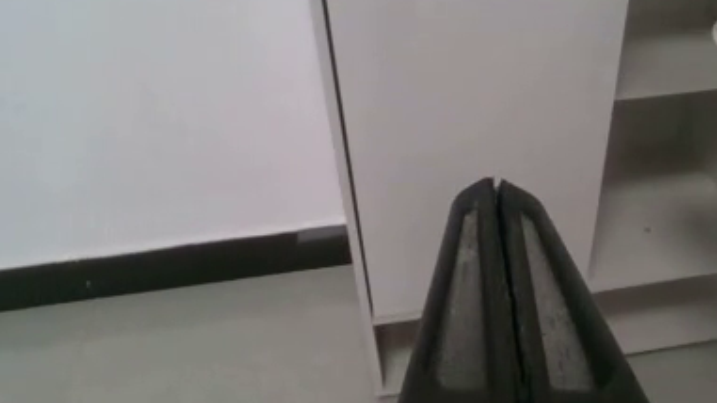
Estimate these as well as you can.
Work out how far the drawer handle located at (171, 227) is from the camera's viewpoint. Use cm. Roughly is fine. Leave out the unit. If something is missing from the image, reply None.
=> None
How far is the point at (360, 208) from me, looking through this camera, in cm? Roughly is fine. Leave out the unit.
=> 53
How much greater is the camera distance to the point at (633, 209) than to the point at (413, 142), in cm? Roughly is fine. Leave out the unit.
=> 20
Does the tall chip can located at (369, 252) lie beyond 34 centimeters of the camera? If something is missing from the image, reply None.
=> None
How much distance separates the camera from the cabinet located at (486, 72), in cm? Roughly is fine. Leave out the unit. If something is missing from the image, reply None.
=> 47
